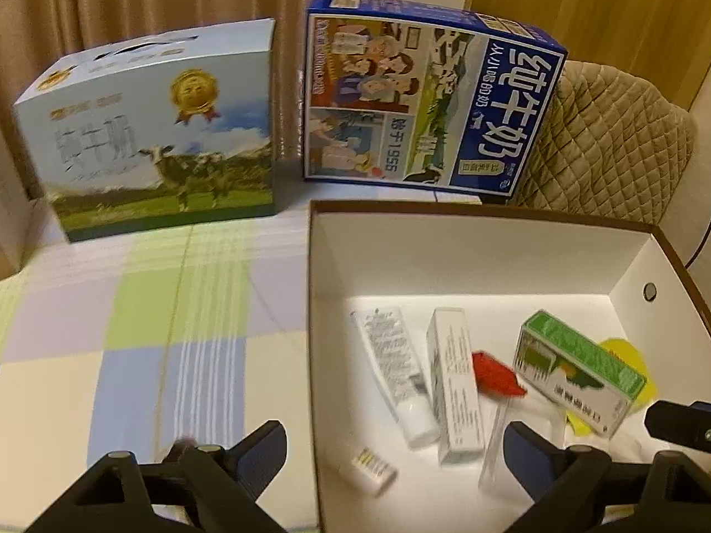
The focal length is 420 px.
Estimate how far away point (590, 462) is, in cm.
8.9
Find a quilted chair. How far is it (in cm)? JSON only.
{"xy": [600, 135], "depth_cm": 52.8}
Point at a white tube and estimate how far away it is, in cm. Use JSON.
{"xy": [394, 365], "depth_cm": 34.7}
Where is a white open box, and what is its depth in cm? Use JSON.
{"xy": [462, 241], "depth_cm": 35.0}
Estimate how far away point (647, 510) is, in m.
0.06
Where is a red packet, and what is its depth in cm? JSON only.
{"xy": [494, 375], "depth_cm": 32.0}
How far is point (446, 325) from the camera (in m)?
0.34
